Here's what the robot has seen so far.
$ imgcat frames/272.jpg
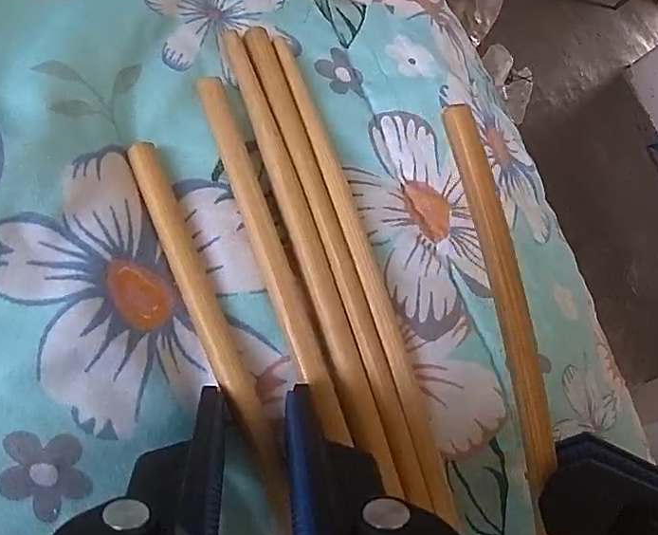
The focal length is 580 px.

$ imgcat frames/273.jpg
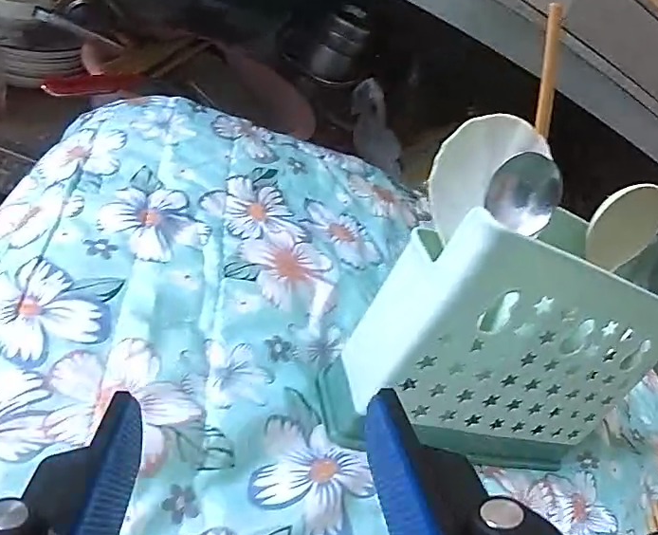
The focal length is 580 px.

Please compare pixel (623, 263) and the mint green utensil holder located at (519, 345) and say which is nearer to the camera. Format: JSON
{"value": "mint green utensil holder located at (519, 345)"}
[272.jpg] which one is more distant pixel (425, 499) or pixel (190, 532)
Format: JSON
{"value": "pixel (425, 499)"}
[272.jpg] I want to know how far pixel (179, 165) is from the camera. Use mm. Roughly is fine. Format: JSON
{"value_mm": 130}
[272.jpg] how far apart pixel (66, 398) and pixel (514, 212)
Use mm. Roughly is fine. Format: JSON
{"value_mm": 154}
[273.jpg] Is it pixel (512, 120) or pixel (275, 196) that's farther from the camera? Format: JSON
{"value": "pixel (275, 196)"}
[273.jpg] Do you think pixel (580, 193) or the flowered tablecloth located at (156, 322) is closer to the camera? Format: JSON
{"value": "flowered tablecloth located at (156, 322)"}
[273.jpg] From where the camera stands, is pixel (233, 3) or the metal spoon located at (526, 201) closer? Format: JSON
{"value": "metal spoon located at (526, 201)"}
